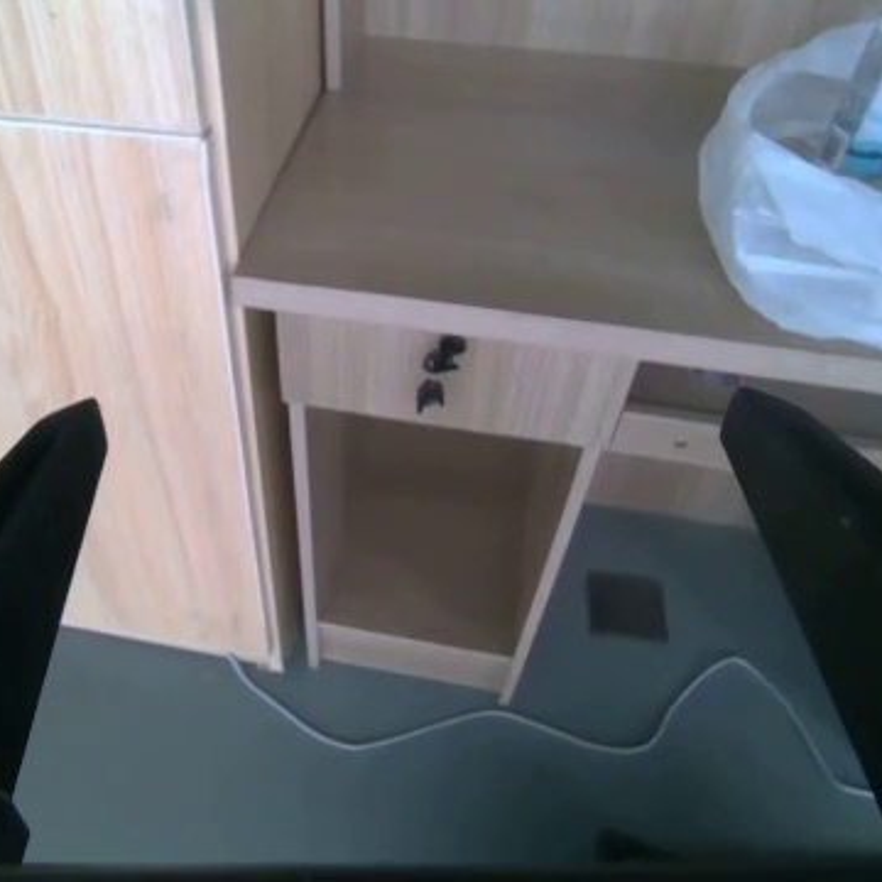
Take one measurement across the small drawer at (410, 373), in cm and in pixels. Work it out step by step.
True size ~ 26.6 cm
Opposite edges: (280, 354), (622, 404)
Size in the image = sqrt((622 - 280)**2 + (404 - 354)**2) = 346 px
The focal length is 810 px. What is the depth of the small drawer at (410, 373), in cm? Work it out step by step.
Depth = focal length * true size / size in the image = 810 * 26.6 / 346 = 62.3 cm
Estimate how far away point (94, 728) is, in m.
0.996
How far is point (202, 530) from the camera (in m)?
0.811
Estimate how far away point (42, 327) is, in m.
0.641
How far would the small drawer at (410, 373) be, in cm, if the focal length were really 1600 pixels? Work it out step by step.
Depth = focal length * true size / size in the image = 1600 * 26.6 / 346 = 123.0 cm
